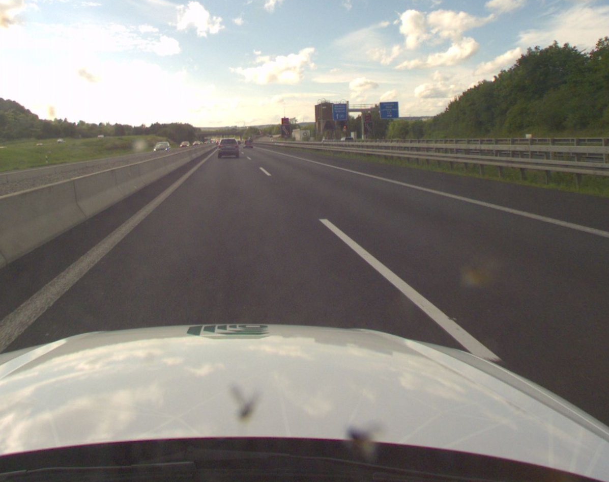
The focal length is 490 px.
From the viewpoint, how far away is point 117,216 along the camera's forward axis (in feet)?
32.1

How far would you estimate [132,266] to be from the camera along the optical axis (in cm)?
598

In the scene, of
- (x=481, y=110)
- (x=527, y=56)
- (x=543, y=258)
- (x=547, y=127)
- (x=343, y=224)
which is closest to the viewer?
(x=543, y=258)

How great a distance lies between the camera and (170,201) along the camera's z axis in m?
12.2

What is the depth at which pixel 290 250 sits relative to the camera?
277 inches

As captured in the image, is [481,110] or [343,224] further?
[481,110]

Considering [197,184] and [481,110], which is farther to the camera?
[481,110]

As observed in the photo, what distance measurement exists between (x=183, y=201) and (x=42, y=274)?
679cm

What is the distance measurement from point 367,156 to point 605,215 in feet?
84.6

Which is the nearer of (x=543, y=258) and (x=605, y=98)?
(x=543, y=258)

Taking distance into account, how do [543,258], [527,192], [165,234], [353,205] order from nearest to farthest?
[543,258] → [165,234] → [353,205] → [527,192]

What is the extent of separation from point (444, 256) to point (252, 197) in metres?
7.07

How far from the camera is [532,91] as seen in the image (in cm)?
6876

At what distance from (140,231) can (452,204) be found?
6.92 meters

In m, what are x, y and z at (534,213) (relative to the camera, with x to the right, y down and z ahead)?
(4.30, -0.62, 10.44)

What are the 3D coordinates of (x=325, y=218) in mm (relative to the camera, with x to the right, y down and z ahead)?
(345, -448, 9711)

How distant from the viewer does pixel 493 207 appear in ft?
36.5

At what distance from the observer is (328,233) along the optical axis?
27.0 feet

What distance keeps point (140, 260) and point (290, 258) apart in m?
1.94

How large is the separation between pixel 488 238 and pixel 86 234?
20.6 feet

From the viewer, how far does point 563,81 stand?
63.9 metres

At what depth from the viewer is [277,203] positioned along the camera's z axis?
12.0m

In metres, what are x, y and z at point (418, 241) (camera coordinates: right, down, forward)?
(1.62, -0.05, 7.85)
